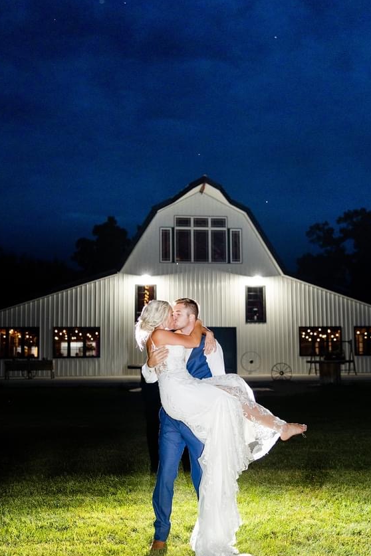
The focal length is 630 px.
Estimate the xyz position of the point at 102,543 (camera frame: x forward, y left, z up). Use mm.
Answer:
(4712, 626, -1992)

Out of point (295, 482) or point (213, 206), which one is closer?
point (295, 482)

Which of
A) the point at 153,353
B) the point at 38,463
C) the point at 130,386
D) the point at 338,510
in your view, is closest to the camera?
the point at 153,353

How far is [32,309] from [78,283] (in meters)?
2.15

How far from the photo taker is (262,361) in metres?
26.0

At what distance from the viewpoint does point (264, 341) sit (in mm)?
26120

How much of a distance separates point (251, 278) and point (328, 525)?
2135cm

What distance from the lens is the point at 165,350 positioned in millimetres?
4484

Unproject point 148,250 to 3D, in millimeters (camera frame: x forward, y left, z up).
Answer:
(26005, 1534, 1132)

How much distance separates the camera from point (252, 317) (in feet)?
86.0

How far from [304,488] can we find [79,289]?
2013cm

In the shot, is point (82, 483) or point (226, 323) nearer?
point (82, 483)

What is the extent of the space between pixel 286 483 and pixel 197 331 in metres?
2.81

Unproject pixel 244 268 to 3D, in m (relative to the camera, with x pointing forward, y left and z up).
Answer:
(26.36, -2.48, 0.42)

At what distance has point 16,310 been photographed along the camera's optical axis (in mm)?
25542

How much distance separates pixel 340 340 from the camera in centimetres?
2644

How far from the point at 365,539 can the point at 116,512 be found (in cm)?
213

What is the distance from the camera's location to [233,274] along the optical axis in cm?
2616

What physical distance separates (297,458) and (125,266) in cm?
1826

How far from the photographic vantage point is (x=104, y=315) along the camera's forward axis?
1007 inches

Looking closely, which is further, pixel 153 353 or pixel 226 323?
pixel 226 323

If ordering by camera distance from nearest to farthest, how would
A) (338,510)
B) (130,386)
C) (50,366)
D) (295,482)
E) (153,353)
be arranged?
(153,353)
(338,510)
(295,482)
(130,386)
(50,366)

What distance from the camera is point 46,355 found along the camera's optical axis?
25526 millimetres
